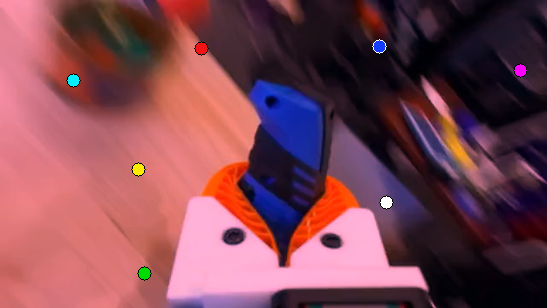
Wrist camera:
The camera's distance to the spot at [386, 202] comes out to 146.2 cm.
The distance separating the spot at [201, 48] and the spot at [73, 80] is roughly 27.6 cm.
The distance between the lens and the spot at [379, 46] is 215.8 cm.
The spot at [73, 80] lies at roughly 33.9 cm from the camera.
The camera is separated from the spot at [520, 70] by 189.4 cm.
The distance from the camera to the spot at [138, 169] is 36.7 cm.
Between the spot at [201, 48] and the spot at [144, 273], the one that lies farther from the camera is the spot at [201, 48].
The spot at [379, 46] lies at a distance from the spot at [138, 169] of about 212.0 cm.
